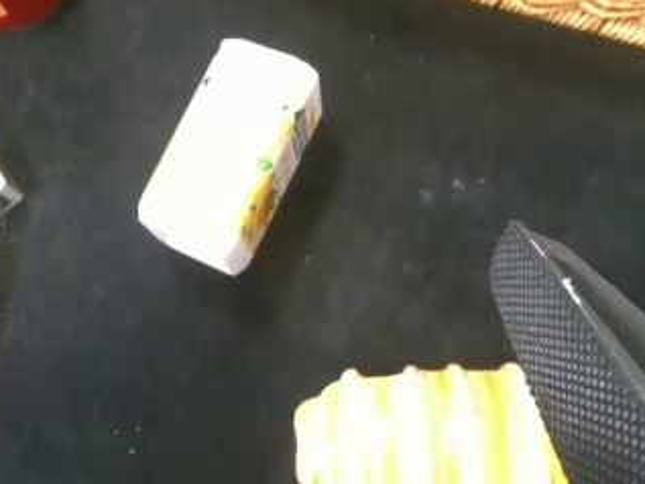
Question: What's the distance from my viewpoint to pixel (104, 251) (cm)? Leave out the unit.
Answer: 27.8

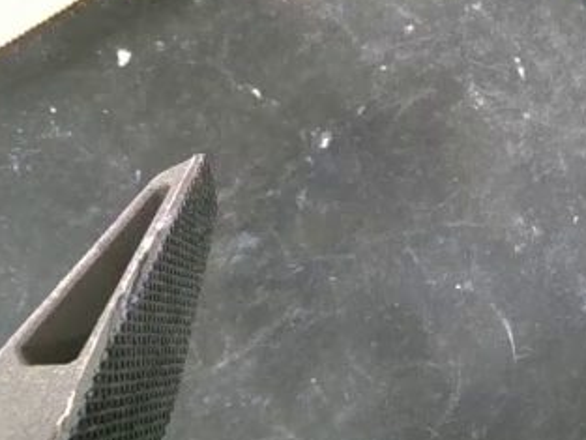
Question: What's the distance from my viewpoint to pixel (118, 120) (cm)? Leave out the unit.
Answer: 25.8

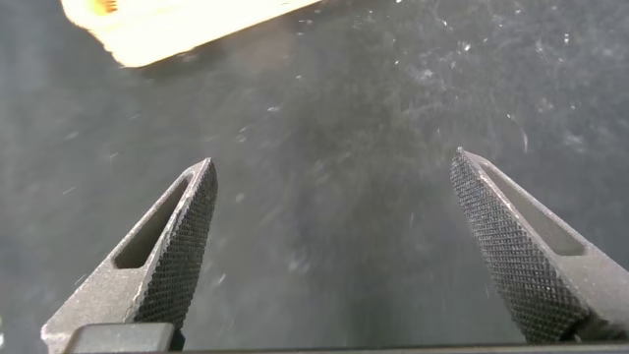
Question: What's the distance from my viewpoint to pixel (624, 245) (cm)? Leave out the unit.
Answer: 28.5

